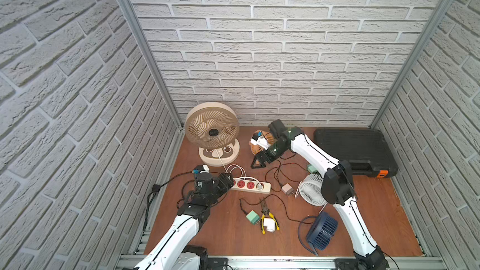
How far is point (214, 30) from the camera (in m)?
0.849
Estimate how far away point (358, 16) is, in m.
0.805
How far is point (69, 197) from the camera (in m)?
0.565
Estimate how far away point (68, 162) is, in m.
0.556
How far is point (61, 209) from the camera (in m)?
0.543
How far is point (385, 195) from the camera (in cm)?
95.5
